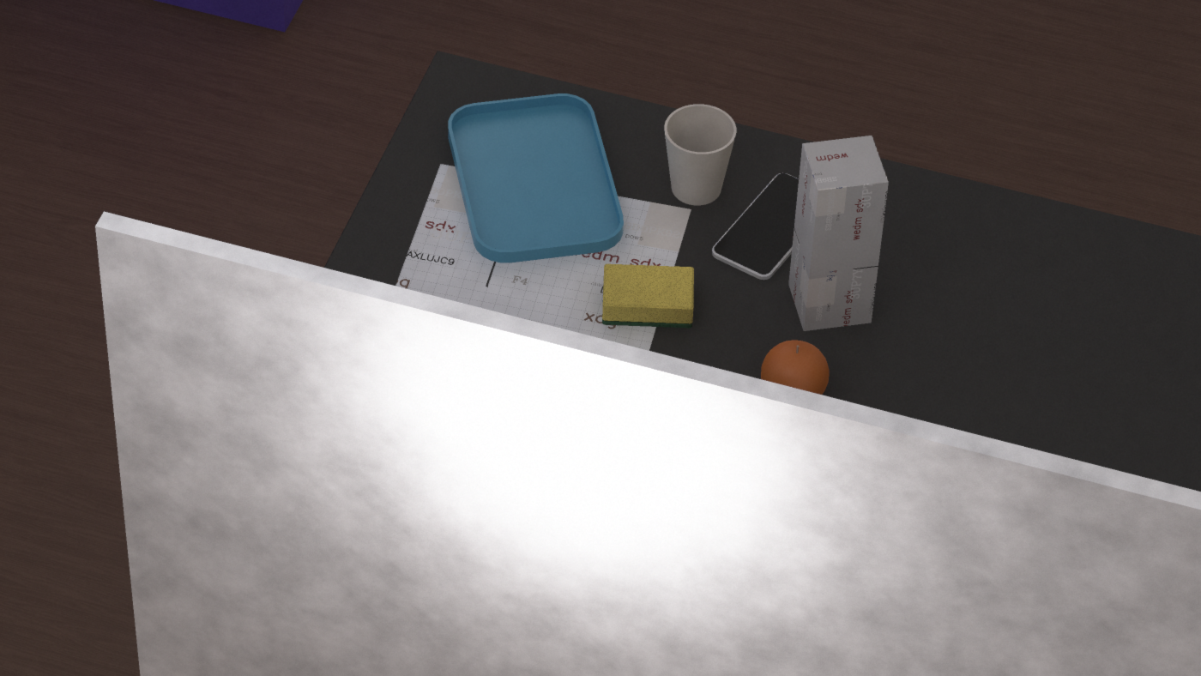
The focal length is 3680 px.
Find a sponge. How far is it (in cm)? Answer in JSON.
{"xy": [648, 296], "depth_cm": 401.3}
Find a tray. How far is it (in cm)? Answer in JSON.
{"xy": [534, 178], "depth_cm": 417.4}
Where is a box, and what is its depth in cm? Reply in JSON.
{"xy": [837, 232], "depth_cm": 392.4}
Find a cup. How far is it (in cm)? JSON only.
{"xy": [698, 152], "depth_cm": 408.4}
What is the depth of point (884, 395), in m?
3.969
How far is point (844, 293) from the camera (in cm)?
399.7
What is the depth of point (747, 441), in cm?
326.0
